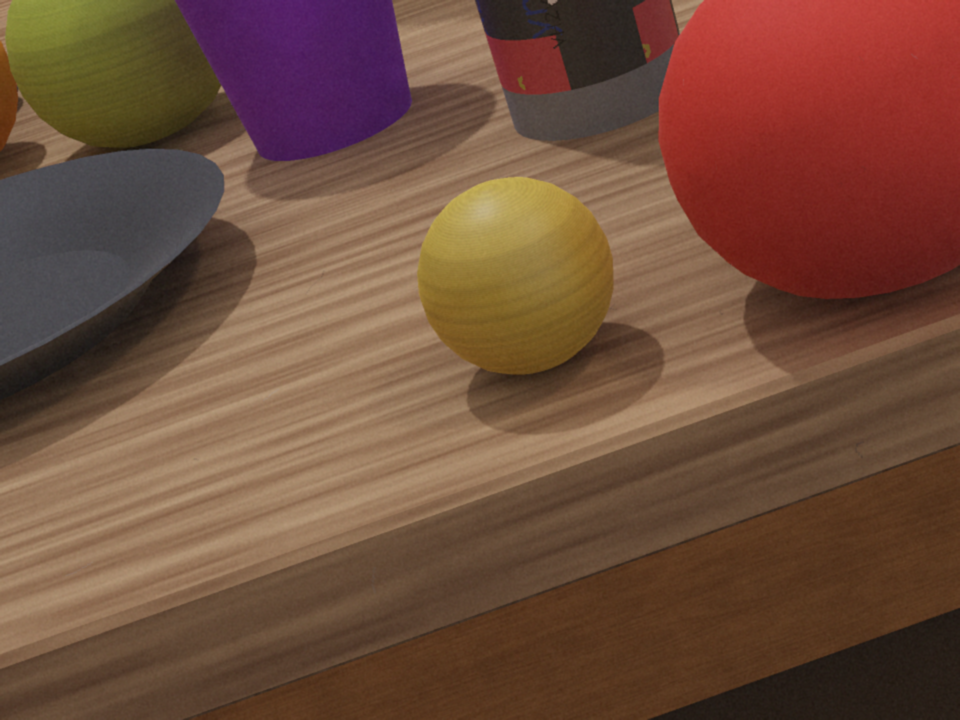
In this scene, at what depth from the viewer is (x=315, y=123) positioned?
1.737ft

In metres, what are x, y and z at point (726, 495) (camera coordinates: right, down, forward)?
(0.051, 0.028, 0.335)

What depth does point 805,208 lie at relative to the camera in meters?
0.31

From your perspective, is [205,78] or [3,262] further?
[205,78]

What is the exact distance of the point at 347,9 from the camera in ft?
1.69

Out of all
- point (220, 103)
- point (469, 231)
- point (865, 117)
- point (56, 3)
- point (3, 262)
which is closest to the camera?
point (865, 117)

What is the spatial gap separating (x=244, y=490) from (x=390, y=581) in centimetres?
4.3

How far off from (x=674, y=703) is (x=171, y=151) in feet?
3.25

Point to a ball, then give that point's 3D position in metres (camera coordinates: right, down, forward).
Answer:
[515,275], at (0.007, -0.017, 0.334)

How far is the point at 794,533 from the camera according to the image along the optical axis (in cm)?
134.6

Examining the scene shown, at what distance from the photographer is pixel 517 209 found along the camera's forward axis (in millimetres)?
338

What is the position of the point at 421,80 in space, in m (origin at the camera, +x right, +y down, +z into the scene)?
(-0.021, -0.099, 0.575)

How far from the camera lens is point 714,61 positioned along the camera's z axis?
317mm

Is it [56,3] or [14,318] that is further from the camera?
[56,3]

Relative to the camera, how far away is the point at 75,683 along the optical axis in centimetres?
32.8

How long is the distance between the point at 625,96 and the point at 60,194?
0.622ft

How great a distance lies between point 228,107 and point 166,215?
0.14 meters

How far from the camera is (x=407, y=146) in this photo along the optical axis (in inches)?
20.39
